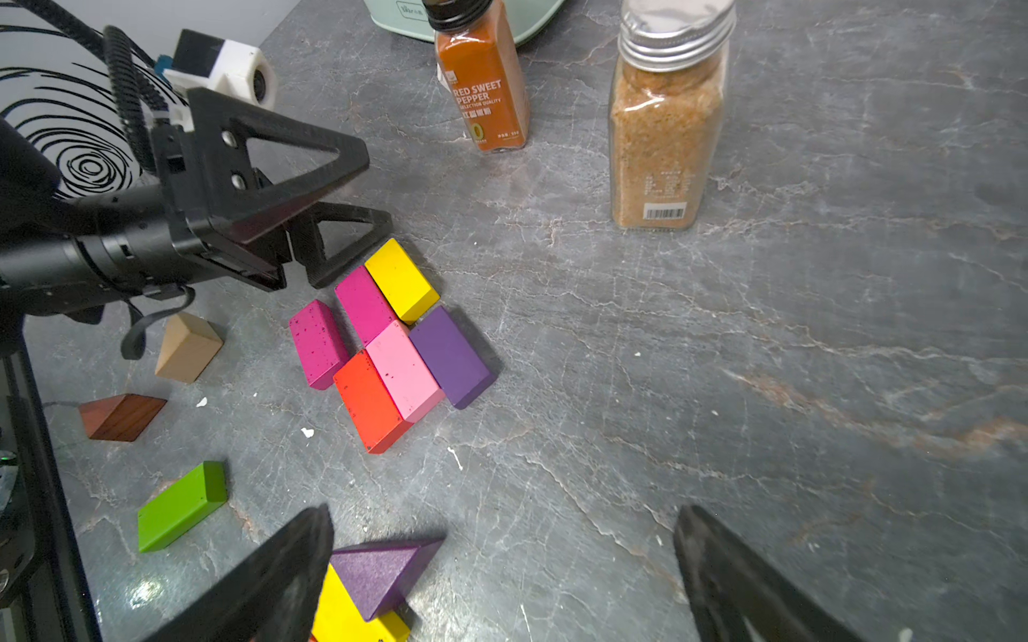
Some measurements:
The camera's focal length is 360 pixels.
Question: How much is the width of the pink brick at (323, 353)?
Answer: The pink brick at (323, 353) measures 0.03 metres across.

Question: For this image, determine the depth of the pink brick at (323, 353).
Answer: The pink brick at (323, 353) is at a depth of 0.26 metres.

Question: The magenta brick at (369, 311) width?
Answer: Measured across, the magenta brick at (369, 311) comes to 0.03 metres.

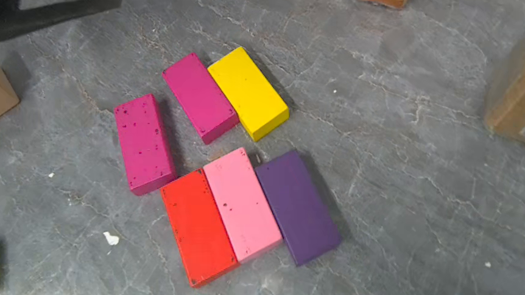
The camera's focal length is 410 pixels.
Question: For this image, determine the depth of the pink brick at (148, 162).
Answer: The pink brick at (148, 162) is at a depth of 0.27 metres.

